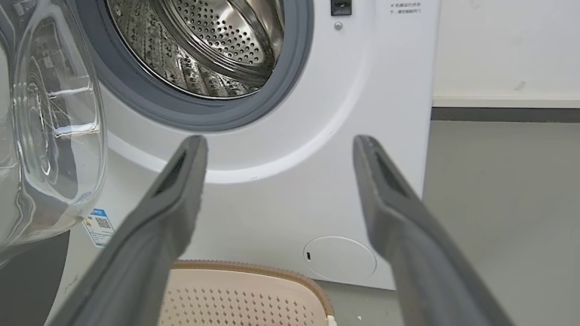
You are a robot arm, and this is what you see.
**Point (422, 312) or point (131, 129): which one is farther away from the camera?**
point (131, 129)

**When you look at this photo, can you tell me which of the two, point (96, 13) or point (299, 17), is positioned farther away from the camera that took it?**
point (96, 13)

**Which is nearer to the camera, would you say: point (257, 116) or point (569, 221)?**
point (257, 116)

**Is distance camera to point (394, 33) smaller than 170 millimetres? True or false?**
False

